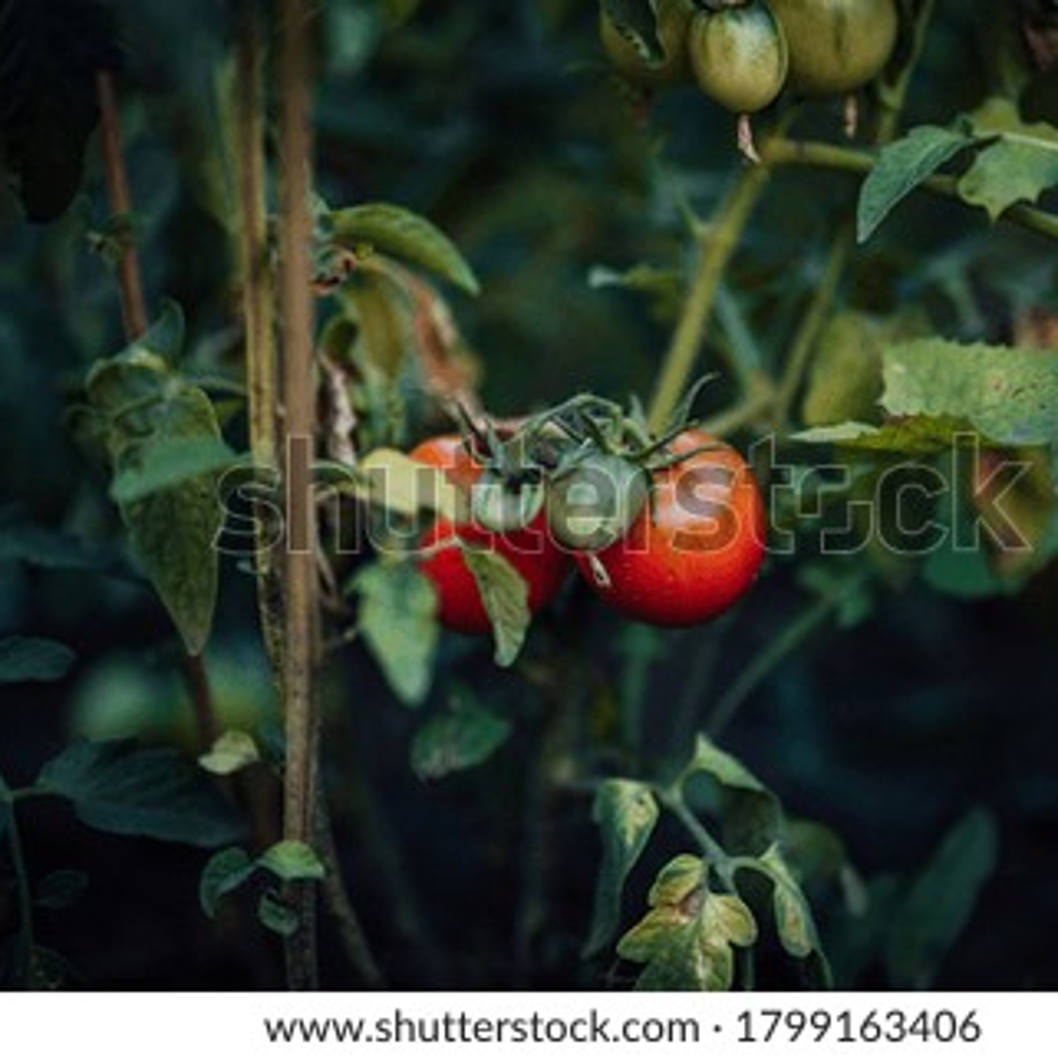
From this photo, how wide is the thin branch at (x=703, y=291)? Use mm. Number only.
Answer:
8
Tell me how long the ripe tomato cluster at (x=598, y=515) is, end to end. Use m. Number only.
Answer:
0.095
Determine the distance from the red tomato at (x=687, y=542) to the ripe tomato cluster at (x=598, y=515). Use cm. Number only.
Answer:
3.4
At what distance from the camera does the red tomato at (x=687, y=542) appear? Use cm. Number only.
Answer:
78.0
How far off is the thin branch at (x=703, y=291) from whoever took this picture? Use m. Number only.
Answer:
0.869
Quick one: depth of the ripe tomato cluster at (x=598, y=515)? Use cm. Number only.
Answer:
75.9
